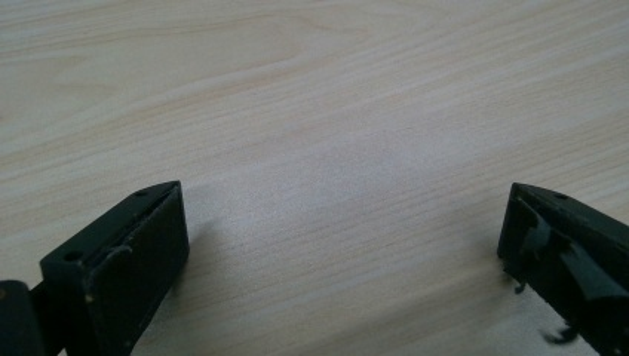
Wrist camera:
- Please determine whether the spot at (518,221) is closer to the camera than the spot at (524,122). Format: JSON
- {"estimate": true}
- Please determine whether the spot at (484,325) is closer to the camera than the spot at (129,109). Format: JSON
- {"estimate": true}
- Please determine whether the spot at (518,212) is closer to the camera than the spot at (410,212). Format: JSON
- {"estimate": true}
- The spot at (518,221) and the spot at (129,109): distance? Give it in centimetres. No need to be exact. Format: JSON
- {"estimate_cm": 14}
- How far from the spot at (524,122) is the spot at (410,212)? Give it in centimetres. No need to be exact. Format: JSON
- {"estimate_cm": 6}
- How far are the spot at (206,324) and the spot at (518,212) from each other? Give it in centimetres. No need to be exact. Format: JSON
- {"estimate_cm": 9}
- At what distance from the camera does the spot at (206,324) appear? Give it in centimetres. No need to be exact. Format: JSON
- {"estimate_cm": 9}
